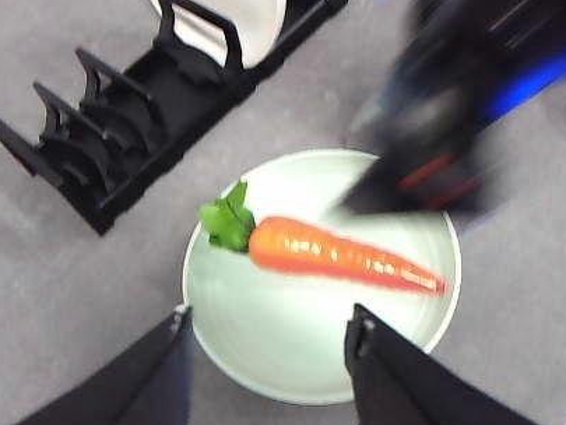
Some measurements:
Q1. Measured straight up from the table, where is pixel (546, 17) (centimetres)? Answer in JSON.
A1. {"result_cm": 25.7}

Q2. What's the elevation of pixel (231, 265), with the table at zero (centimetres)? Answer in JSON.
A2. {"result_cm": 0.0}

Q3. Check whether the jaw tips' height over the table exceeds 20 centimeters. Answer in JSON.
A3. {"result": true}

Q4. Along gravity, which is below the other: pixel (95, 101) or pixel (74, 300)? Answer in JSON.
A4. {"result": "pixel (74, 300)"}

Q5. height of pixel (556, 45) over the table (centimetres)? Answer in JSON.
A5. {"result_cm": 24.8}

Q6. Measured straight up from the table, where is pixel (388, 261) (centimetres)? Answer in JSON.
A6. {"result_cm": 2.3}

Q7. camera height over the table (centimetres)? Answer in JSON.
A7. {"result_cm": 43.6}

